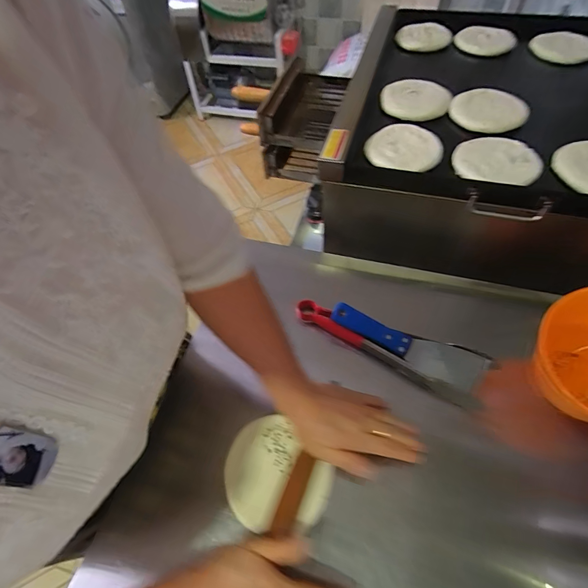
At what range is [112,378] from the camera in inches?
9.40

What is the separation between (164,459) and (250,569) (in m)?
0.230

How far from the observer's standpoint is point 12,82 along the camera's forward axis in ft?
0.503

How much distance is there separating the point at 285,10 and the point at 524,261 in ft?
5.756

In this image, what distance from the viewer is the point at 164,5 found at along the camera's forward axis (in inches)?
71.92

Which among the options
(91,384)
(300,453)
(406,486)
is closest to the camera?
(91,384)

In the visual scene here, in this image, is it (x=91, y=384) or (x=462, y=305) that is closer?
(x=91, y=384)

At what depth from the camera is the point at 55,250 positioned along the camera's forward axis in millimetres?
190

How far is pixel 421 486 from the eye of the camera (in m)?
0.637

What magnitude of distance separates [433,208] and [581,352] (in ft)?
0.934

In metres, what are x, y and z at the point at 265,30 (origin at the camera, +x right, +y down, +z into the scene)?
(-0.139, -1.268, 1.674)

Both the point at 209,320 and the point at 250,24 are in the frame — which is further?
the point at 250,24

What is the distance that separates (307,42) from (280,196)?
3.313ft

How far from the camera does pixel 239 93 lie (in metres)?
0.837

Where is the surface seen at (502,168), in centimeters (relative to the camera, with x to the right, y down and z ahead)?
(33.0, -20.0, 55.2)

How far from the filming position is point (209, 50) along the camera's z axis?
75.50 inches

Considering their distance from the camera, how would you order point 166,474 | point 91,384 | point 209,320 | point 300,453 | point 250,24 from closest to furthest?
point 91,384
point 209,320
point 300,453
point 166,474
point 250,24

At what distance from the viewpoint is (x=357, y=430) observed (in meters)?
0.415

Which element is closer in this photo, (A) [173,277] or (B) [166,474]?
(A) [173,277]

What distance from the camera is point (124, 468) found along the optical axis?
0.902 feet

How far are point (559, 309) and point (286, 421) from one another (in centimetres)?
38.9

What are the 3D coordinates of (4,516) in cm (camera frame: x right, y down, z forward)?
(-16.2, 12.5, 19.5)

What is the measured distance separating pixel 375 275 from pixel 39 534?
629mm
